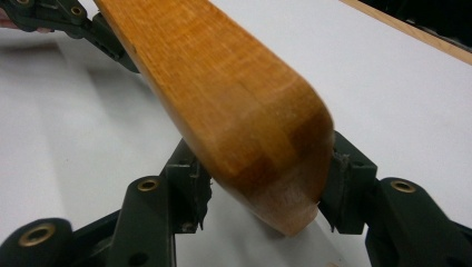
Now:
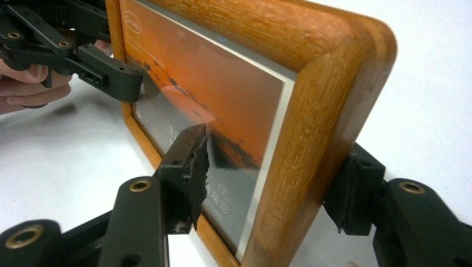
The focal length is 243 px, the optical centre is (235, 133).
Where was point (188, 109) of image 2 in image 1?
hidden
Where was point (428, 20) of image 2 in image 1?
[404, 57]
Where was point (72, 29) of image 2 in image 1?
out of view
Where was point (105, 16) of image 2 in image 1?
out of view
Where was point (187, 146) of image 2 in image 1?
moved
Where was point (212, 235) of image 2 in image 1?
hidden
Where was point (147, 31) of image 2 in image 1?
out of view
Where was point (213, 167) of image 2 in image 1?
hidden
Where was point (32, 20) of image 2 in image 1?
out of view
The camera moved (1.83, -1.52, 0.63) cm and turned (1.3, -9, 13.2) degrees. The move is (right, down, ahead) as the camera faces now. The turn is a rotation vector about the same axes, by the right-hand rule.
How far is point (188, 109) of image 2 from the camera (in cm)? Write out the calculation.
Same point in image 1: hidden, so can't triangulate
Depth by eye ~ 10.4 cm
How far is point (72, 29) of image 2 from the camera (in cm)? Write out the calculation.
Same point in image 1: out of view, so can't triangulate
Depth by eye ~ 19.2 cm
